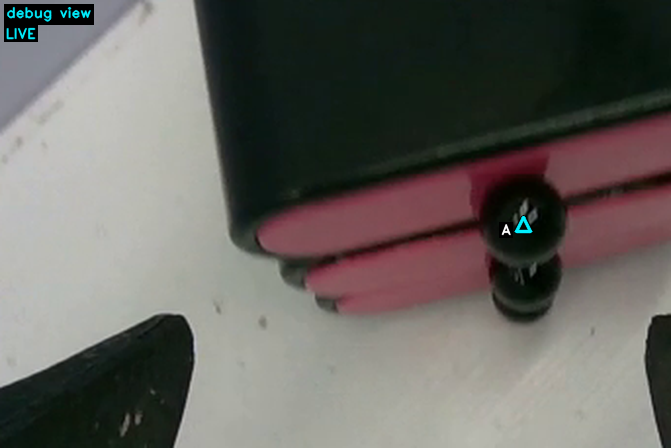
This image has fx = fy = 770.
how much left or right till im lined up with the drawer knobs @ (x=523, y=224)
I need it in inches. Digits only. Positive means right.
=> 1.2
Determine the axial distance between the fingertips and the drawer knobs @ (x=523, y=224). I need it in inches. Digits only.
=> 3.2
